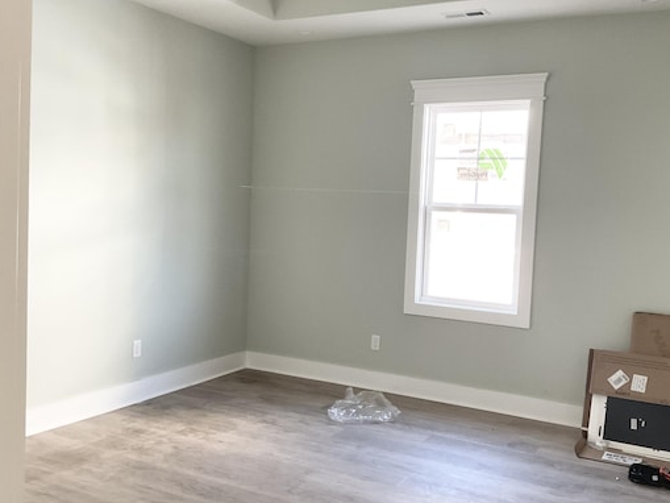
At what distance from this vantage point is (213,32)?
509 cm

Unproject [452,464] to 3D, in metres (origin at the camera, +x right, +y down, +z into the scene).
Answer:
(0.63, 1.15, 3.72)

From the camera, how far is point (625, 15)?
4.18 meters

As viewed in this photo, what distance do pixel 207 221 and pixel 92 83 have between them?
54.1 inches

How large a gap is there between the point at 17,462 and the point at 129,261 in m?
4.03

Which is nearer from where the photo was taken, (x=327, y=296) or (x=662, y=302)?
(x=662, y=302)

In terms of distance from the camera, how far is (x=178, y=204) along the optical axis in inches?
193

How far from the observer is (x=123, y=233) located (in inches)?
178

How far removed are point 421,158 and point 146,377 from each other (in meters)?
2.44

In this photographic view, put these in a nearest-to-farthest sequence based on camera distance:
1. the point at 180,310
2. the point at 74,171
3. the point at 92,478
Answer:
the point at 92,478 → the point at 74,171 → the point at 180,310

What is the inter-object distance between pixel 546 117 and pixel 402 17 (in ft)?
3.76

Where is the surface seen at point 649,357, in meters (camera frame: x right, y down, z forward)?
(1.84, 0.62, 3.98)

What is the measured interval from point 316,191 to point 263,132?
0.69 meters

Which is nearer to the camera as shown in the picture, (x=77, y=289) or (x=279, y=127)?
(x=77, y=289)

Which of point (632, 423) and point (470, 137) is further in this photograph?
point (470, 137)

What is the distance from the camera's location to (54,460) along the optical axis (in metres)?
3.61

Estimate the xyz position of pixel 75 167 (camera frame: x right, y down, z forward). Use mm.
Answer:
(-1543, -498, 4144)

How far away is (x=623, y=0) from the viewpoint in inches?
155

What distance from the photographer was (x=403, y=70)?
193 inches

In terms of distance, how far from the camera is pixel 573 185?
438cm

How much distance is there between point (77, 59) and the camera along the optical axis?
161 inches

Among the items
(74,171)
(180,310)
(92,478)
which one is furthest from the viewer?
(180,310)

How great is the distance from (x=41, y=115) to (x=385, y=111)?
2302 millimetres
